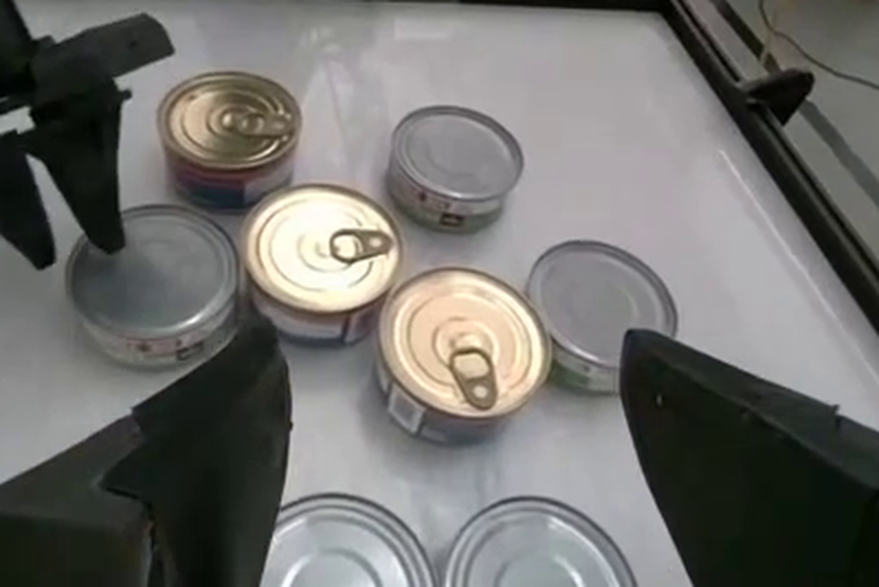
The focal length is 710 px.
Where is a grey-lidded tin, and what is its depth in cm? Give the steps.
Position in the image: (150, 291)
Edge pixels: (67, 285), (236, 285)
Apparent size = 236 - 67 = 169 px
True size ≈ 8.2 cm
Distance = focal length · true size / apparent size = 710 · 8.2 / 169 = 34.4 cm
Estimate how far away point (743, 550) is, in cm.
7.6
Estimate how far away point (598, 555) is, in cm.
30.4
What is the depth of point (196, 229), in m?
0.378
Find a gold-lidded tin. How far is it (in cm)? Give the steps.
Position in the image: (462, 339)
Edge pixels: (463, 269), (463, 442)
Apparent size = 442 - 269 = 173 px
True size ≈ 8.9 cm
Distance = focal length · true size / apparent size = 710 · 8.9 / 173 = 36.5 cm
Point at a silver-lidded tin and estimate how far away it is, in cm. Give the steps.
Position in the image: (458, 154)
Edge pixels: (391, 159), (517, 178)
Apparent size = √((517 - 391)² + (178 - 159)²) = 127 px
True size ≈ 7.9 cm
Distance = focal length · true size / apparent size = 710 · 7.9 / 127 = 44.2 cm
